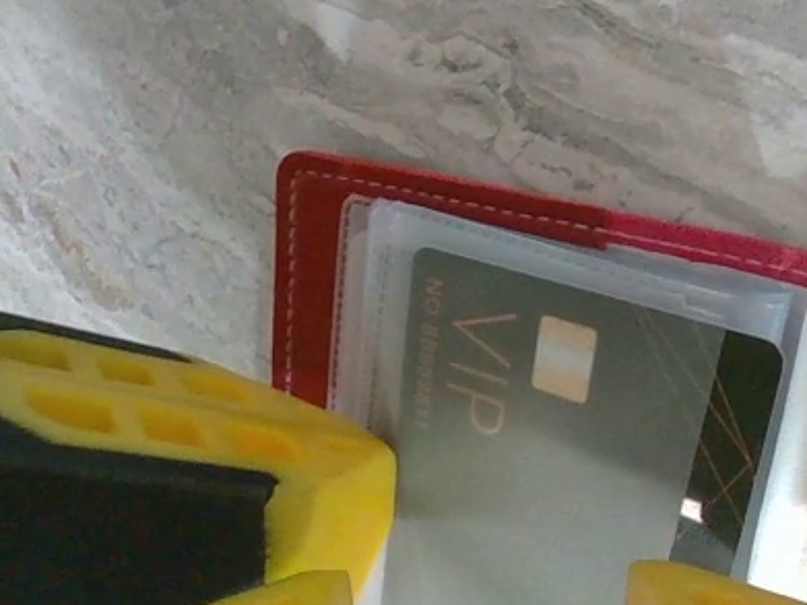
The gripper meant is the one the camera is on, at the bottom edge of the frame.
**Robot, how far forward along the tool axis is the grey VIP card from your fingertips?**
29 millimetres.

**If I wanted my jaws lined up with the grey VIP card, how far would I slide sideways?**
9 millimetres to the right.

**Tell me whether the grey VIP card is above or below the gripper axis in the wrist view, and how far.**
9 millimetres up.

